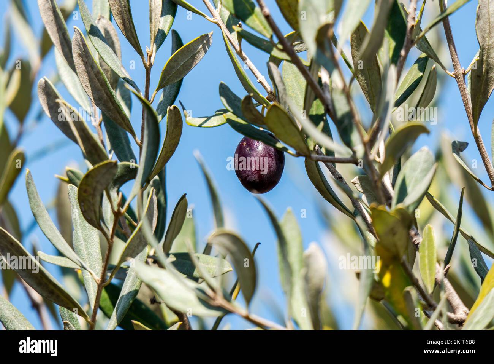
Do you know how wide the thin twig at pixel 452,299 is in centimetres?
0.4 cm.
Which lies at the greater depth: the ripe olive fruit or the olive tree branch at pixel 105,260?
The ripe olive fruit.
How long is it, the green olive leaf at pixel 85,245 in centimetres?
4.2 cm.
